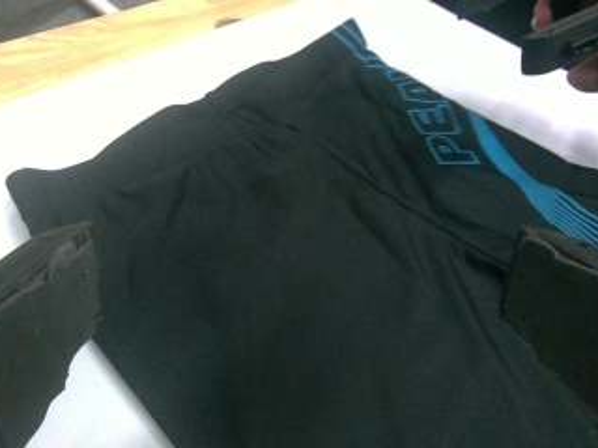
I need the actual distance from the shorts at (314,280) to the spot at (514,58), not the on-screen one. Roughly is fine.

My estimate is 427 millimetres.

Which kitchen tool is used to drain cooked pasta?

A colander.

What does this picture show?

It shows a piece of black clothing with blue markings laid flat on a white surface, seen between two dark gripper fingers.

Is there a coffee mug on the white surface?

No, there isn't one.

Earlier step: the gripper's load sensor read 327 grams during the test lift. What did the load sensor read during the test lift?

The load sensor read 327 grams.

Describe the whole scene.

A black garment with blue lettering and stripes lies spread out on a white surface. Dark gripper fingers show at the left and right edges, and part of a hand with a dark object is visible at the top right. A strip of light wood runs along the top left.

